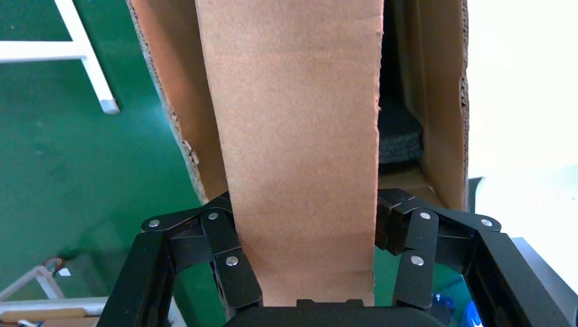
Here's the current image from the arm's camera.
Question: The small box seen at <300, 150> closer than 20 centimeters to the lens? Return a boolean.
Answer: True

